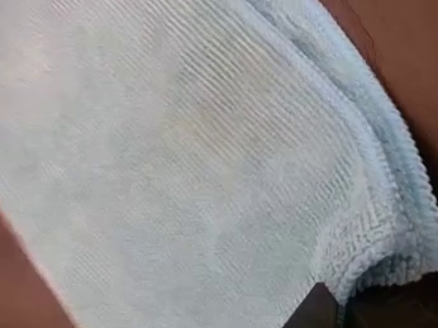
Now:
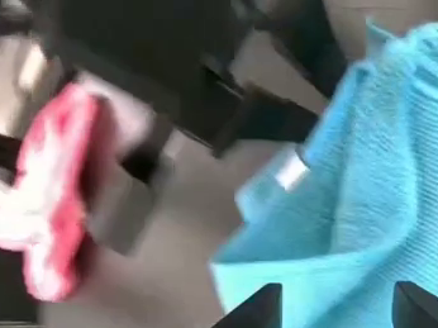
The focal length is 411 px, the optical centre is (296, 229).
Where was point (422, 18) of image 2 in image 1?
out of view
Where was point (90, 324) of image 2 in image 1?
out of view
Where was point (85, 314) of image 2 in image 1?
out of view
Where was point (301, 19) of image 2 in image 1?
moved
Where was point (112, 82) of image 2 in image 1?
moved
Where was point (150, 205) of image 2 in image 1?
moved
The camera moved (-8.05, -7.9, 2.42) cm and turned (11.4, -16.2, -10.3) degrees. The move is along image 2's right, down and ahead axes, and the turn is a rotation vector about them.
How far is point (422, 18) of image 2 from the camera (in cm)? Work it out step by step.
Match in image 1: out of view, so can't triangulate
Depth ≈ 19.6 cm
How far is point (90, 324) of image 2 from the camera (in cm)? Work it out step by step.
Match in image 1: out of view, so can't triangulate
Depth ≈ 38.1 cm
